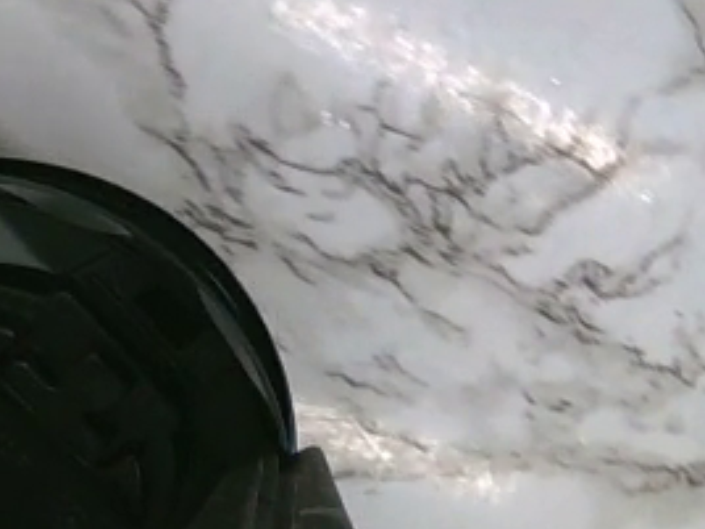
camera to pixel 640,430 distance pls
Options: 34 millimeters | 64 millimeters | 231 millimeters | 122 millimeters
231 millimeters
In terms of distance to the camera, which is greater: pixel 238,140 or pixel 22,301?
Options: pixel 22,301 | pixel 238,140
pixel 238,140
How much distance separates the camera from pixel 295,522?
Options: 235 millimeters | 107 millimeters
107 millimeters
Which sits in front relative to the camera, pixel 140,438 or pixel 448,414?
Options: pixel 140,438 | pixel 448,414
pixel 140,438
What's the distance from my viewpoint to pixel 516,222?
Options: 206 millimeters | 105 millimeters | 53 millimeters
206 millimeters
